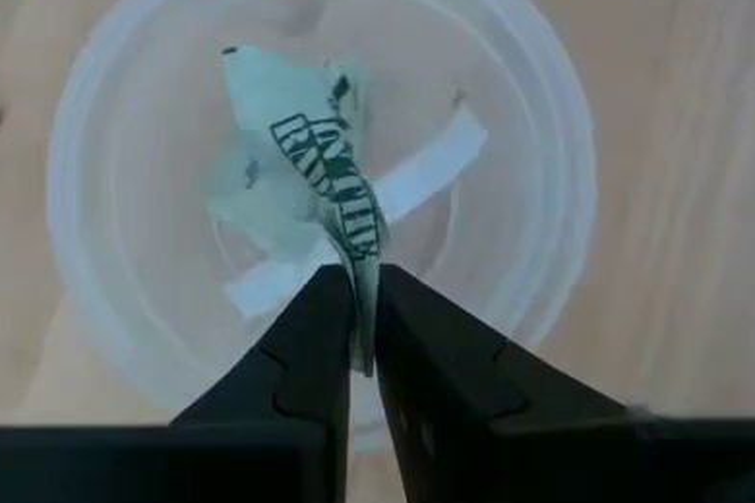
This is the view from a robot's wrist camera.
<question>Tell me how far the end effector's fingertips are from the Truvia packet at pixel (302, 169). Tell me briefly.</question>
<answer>Around 2.2 centimetres, I'd say.</answer>
